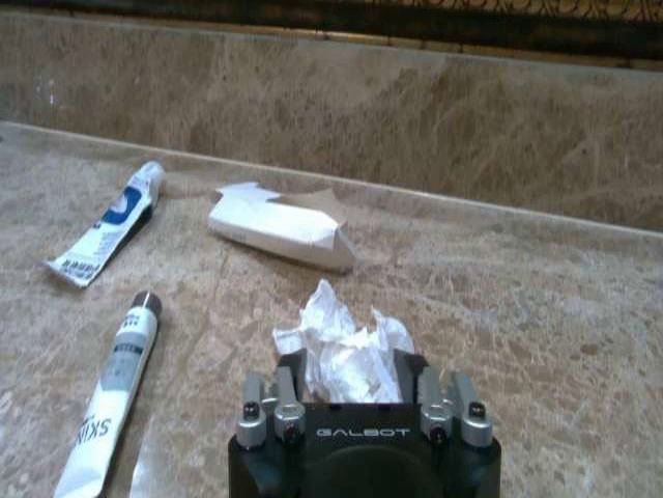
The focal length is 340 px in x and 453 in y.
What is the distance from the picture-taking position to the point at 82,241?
1.073 ft

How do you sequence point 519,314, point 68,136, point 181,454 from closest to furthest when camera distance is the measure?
point 181,454, point 519,314, point 68,136

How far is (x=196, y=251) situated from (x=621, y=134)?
16.67 inches

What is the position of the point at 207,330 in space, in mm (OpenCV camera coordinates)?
(-97, 43, 257)

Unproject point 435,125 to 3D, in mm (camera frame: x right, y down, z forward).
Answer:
(111, -108, 371)

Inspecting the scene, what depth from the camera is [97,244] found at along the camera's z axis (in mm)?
323

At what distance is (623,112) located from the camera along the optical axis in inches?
12.69

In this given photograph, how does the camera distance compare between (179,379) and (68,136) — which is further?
(68,136)

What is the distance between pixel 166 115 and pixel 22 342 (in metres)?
0.292

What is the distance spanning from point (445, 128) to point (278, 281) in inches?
8.77

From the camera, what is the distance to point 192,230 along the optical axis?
1.144 feet

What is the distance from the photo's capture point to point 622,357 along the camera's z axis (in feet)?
0.813

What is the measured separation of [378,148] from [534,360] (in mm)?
235

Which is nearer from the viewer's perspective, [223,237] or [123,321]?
[123,321]

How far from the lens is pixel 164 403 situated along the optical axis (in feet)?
0.702

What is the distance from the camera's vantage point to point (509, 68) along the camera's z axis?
1.085ft

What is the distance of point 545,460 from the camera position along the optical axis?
0.196 metres

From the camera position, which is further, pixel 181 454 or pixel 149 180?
pixel 149 180

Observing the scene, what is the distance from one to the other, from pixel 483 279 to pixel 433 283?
0.047 m

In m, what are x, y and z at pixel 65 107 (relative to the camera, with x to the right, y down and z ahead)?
(-0.402, -0.166, 0.500)

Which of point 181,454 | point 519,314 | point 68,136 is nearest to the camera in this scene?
point 181,454

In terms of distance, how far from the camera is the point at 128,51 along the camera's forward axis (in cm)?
44.1

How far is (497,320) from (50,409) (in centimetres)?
31.5
